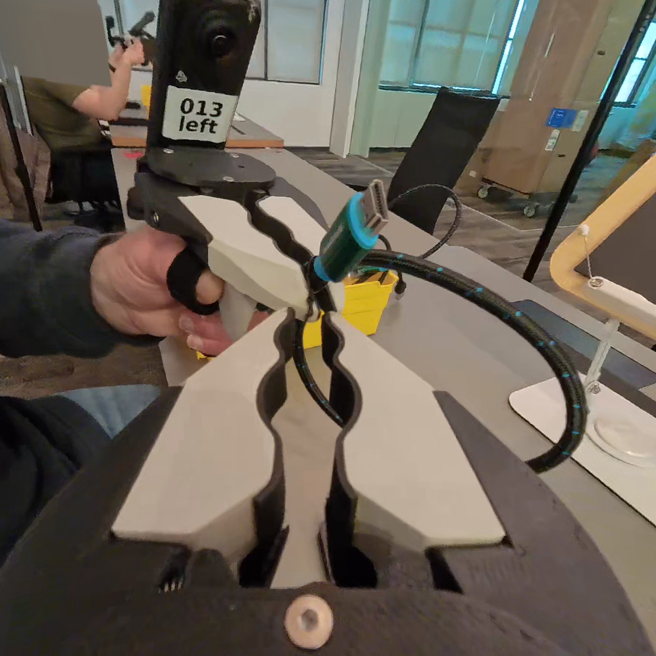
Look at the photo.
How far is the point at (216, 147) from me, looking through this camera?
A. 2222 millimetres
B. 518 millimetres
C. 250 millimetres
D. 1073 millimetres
C.

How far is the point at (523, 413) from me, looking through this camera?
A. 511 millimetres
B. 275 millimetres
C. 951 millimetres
A.

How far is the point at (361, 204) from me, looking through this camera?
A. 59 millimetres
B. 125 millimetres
B.

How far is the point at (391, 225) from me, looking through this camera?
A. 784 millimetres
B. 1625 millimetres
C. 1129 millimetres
C.

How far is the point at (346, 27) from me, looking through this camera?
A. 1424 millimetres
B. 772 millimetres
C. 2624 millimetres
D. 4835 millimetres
D.

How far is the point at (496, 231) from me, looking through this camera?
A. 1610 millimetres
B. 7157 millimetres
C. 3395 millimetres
C.

